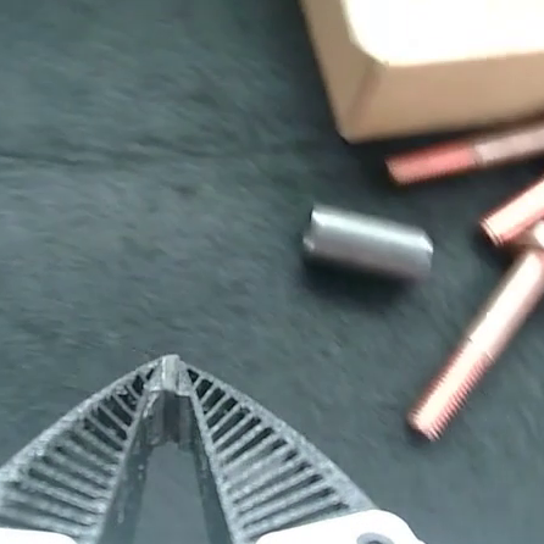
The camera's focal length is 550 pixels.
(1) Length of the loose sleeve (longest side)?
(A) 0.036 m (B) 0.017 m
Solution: A
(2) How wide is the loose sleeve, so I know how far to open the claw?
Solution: 0.015 m
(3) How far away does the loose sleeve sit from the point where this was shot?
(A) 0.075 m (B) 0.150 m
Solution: B
